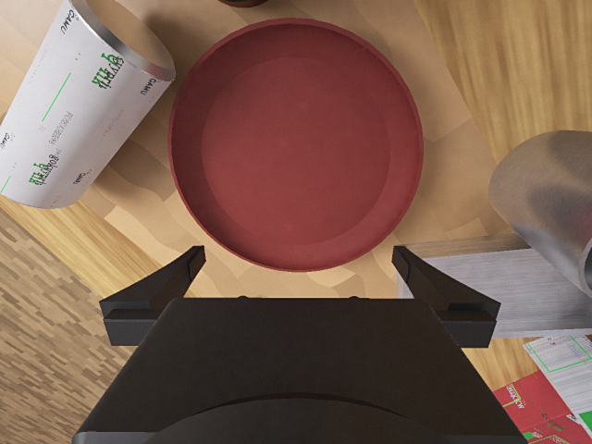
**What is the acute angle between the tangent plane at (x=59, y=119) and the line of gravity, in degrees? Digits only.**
75

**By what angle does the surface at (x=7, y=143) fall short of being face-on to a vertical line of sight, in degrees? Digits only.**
19

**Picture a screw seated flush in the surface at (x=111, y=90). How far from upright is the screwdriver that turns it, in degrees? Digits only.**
37

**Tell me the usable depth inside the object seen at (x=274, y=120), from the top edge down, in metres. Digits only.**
0.015

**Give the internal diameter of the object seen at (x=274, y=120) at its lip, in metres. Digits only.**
0.164

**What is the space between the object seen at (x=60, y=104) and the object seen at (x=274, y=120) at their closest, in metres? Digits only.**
0.005

